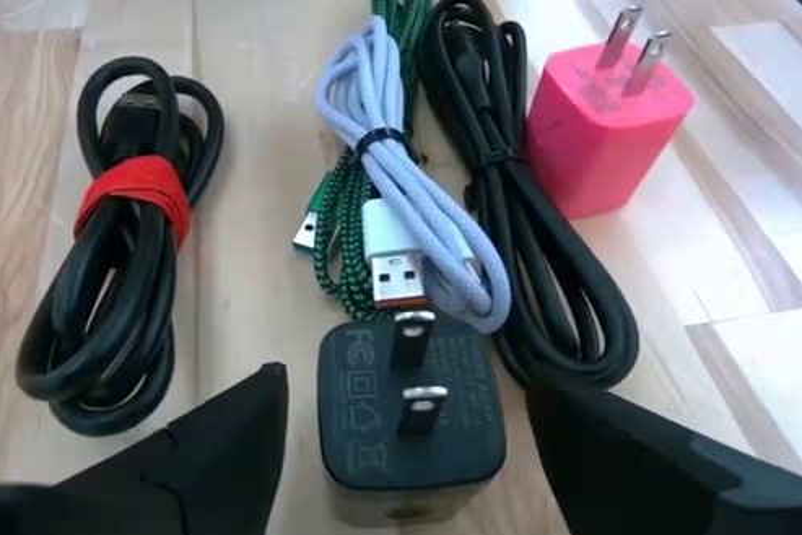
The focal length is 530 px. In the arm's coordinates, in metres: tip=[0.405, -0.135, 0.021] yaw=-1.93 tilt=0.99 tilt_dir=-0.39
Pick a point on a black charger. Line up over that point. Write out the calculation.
Black charger: at (409, 412)
Spot straight below the gripper: (414, 390)
Offset right in the picture: about -0.005 m
Offset up in the picture: about -0.016 m
Picture right, in the arm's axes = (cos(yaw), sin(yaw)) = (cos(-1.93), sin(-1.93)) = (-0.352, -0.936)
Picture up, in the arm's axes = (-sin(yaw), cos(yaw)) = (0.936, -0.352)
Move = offset right * picture right + offset up * picture up = -0.005 * (-0.352, -0.936) + (-0.016) * (0.936, -0.352) = (-0.013, 0.010) m
Goal = tip + move = (0.405, -0.135) + (-0.013, 0.010) = (0.392, -0.125) m
Length of the move = sqrt((-0.013)^2 + 0.010^2) = 0.016 m
Lined up already (within 0.02 m)? 0.016 < 0.02, so yes
